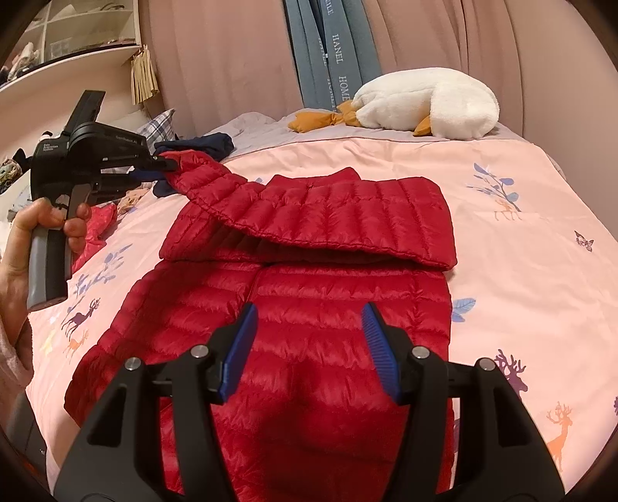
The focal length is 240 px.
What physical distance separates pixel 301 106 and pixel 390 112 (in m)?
0.73

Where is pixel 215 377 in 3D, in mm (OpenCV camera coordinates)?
(-32, 44, 66)

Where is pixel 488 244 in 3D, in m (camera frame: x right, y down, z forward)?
(0.236, -0.003, 0.253)

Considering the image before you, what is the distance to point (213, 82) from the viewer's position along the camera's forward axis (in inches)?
43.46

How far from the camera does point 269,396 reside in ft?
0.47

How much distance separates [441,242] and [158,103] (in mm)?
1839

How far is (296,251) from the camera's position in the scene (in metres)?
0.27

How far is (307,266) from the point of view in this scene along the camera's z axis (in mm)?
258

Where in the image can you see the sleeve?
[209,182]

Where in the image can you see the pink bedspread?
[522,239]

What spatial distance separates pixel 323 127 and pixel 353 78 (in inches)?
20.12

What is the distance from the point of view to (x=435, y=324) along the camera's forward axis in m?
0.17

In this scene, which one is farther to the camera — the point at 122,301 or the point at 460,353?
the point at 122,301

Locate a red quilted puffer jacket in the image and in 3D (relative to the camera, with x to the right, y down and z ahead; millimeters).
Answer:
(309, 301), at (-1, 50, 215)

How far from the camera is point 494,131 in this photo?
48.5 cm

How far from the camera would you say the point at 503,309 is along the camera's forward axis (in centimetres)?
17.7

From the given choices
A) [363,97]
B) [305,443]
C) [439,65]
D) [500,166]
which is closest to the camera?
[305,443]

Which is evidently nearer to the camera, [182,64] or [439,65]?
[439,65]

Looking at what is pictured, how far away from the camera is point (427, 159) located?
491 mm

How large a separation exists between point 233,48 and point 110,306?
1.40m
